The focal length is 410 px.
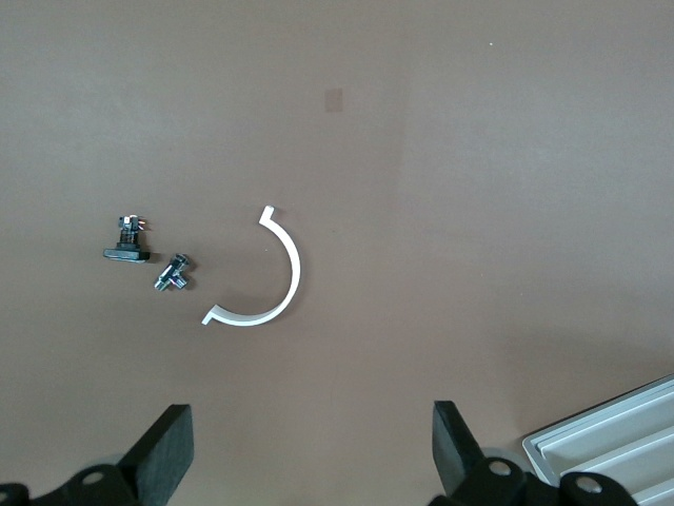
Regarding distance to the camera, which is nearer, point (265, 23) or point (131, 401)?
point (265, 23)

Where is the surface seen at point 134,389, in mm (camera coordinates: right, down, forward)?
(-320, 205, 630)

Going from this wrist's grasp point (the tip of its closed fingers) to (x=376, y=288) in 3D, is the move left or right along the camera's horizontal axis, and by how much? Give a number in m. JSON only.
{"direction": "right", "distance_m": 0.062}

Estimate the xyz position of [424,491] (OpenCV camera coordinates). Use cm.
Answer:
(13.3, 36.8, 63.8)

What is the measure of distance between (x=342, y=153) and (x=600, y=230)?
1.211 ft

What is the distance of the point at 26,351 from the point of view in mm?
627

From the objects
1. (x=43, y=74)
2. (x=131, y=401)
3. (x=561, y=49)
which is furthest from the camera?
(x=131, y=401)

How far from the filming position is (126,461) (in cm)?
11.5

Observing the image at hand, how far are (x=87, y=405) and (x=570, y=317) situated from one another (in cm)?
74.4

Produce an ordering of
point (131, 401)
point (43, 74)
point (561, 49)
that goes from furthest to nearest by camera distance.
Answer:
1. point (131, 401)
2. point (43, 74)
3. point (561, 49)

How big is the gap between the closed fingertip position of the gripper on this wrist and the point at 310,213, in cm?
42.7

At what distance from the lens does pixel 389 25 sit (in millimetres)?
523

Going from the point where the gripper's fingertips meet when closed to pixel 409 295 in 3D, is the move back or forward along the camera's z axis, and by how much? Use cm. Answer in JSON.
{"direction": "forward", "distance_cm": 42.0}

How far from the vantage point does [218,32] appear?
0.534 m

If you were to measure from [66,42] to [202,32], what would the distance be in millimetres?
187

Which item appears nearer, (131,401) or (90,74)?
(90,74)

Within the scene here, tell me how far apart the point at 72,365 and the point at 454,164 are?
0.646 m

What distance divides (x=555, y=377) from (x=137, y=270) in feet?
2.080

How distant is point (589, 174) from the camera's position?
0.544 m

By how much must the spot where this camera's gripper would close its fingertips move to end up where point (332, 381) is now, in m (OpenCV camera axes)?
(-0.002, 0.123, 0.449)

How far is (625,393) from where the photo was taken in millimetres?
594

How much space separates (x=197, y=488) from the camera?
2.150 ft

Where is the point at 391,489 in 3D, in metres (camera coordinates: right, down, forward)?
(0.080, 0.366, 0.640)

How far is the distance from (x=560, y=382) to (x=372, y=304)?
301mm

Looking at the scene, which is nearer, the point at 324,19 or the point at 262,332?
the point at 324,19

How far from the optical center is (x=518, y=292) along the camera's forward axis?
576 mm

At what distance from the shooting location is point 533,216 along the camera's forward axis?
0.557 metres
